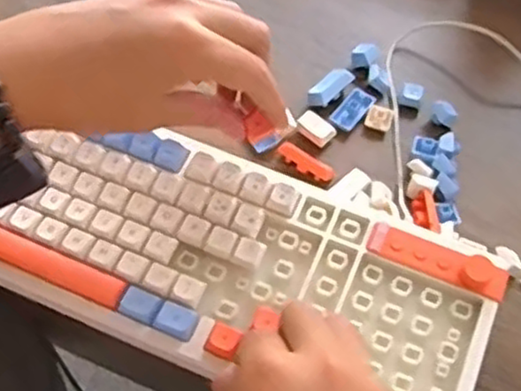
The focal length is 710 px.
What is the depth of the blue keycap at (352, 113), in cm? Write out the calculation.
Edges: (368, 92), (336, 129)
Actual size ~ 3.7 cm
Size in pixels = sqrt((368 - 336)**2 + (129 - 92)**2) = 49 px
Distance = focal length * actual size / size in pixels = 710 * 3.7 / 49 = 53.6 cm
